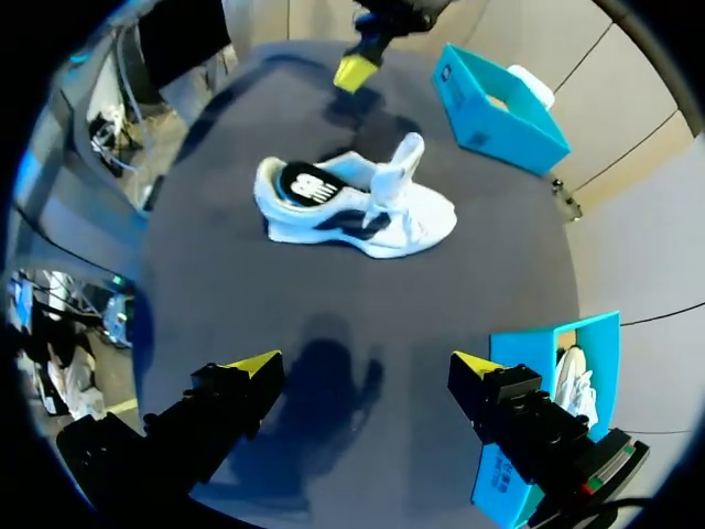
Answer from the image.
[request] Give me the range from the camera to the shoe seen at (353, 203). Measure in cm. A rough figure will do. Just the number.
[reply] 26
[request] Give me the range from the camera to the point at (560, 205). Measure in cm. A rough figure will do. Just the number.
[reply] 48
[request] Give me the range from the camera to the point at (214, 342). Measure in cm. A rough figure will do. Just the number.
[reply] 28
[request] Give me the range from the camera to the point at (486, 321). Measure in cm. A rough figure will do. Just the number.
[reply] 35
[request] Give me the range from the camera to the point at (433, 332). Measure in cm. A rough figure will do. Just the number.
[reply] 33
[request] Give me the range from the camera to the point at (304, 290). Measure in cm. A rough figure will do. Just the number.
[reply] 32
